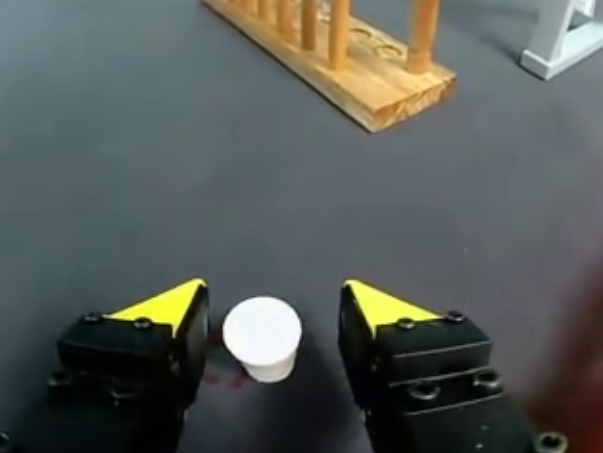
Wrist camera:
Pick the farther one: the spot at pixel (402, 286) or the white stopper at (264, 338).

The spot at pixel (402, 286).

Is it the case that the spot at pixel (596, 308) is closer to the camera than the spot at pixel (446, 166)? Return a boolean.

True

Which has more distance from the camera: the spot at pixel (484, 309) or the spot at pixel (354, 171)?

The spot at pixel (354, 171).

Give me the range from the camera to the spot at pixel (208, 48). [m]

~0.266 m.

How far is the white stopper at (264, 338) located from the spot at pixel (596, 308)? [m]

~0.132 m.

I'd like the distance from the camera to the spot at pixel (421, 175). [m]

~0.184 m.

